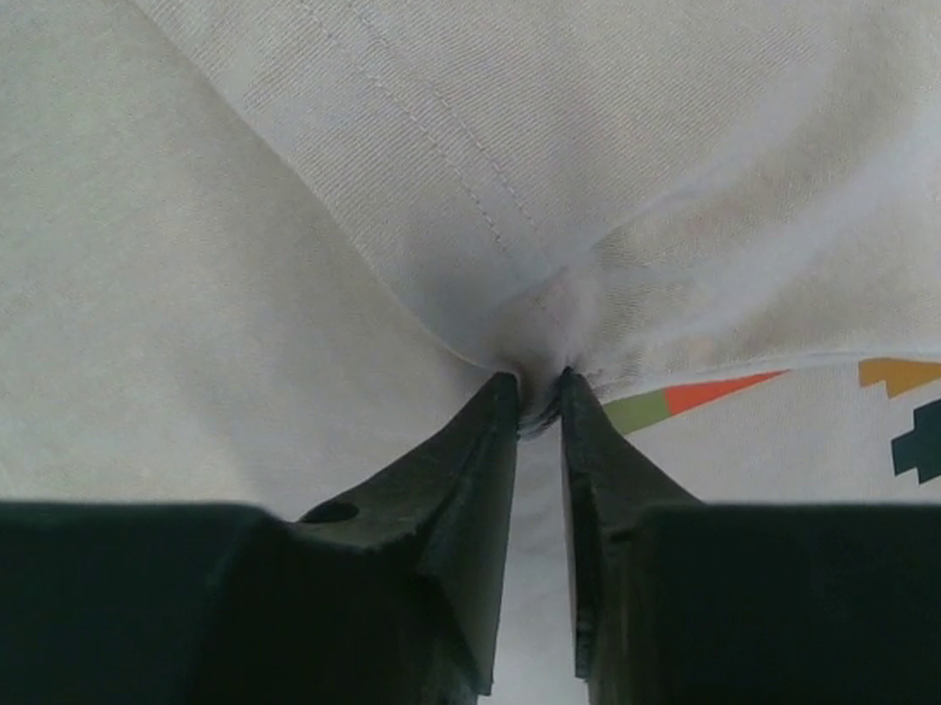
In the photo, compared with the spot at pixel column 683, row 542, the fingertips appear higher.
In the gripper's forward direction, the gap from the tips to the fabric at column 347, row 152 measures 0.6 in.
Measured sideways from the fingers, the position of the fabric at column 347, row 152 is 1.3 in left.
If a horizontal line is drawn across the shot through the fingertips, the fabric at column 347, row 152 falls above it.
